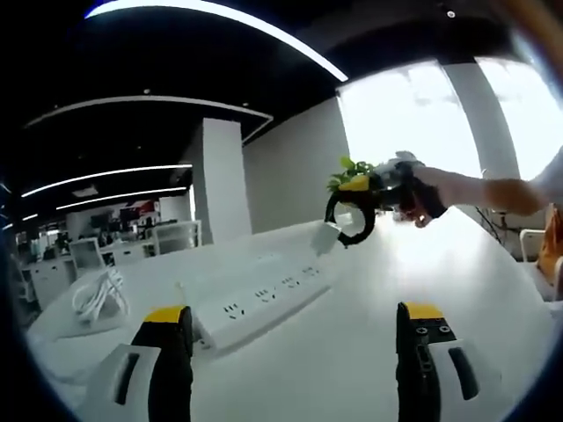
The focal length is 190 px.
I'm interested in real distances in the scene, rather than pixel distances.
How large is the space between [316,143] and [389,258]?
2.844 m

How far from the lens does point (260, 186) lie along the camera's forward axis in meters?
4.006

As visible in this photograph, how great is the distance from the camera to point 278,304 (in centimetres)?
20.3

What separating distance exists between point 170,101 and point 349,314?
3.386 m

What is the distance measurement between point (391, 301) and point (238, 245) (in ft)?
2.283

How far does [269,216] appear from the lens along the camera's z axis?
3.922 m

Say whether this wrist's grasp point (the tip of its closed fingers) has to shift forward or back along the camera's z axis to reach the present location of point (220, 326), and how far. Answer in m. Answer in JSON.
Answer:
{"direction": "forward", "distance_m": 0.031}

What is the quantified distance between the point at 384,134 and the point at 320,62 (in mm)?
1225

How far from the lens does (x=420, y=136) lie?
1.645 metres

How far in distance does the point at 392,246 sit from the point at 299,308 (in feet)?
1.079

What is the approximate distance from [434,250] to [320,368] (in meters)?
0.366

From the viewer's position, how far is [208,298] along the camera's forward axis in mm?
271

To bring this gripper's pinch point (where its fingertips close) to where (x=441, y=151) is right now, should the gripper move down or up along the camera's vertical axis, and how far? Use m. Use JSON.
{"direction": "up", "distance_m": 0.857}

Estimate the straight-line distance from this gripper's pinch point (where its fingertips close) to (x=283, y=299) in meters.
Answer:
0.097

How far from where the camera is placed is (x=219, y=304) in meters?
0.189

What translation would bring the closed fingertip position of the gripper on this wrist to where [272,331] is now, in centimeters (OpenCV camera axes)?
(-1.7, 6.9, 5.5)

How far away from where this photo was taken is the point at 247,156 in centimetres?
424.4

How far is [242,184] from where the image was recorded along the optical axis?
3.652 metres

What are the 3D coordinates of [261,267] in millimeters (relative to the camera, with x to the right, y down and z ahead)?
(-67, 107, 423)

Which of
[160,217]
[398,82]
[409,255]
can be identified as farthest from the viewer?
[160,217]

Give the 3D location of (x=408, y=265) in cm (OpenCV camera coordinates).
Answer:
(21.3, 7.9, 28.1)

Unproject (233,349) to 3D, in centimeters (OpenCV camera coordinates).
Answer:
(-5.6, 12.6, 14.7)

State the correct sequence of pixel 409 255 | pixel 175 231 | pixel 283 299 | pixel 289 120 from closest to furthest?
pixel 283 299, pixel 409 255, pixel 175 231, pixel 289 120

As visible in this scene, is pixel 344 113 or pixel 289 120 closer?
pixel 344 113

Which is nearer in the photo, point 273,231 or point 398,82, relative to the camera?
point 273,231

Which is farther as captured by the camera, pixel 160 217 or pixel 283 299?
pixel 160 217

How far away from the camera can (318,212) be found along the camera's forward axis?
118.73 inches
